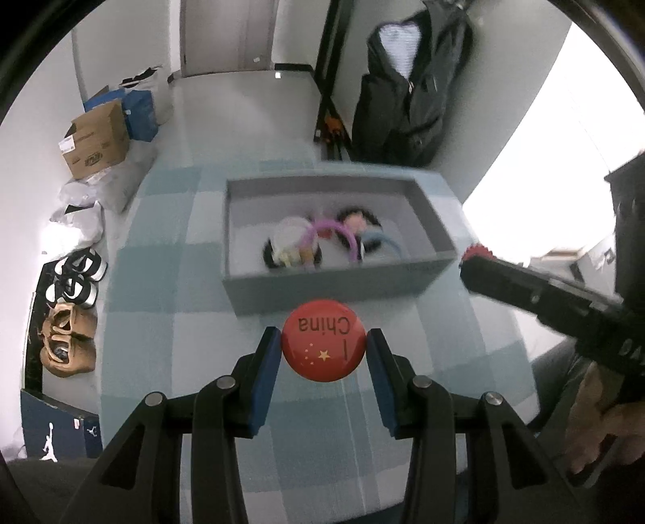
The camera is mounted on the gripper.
The surface at <258, 383> is how far from the camera in cm? -> 7.9 centimeters
what is distance of the surface at <253, 473> to the camera
Give it in cm. -> 13.0 centimeters
Depth to the counter near <169, 331>, please. Give it in cm. -> 17.1 centimeters
The surface at <253, 473> to the surface at <196, 328>, how far in cm? -> 12.0 centimeters
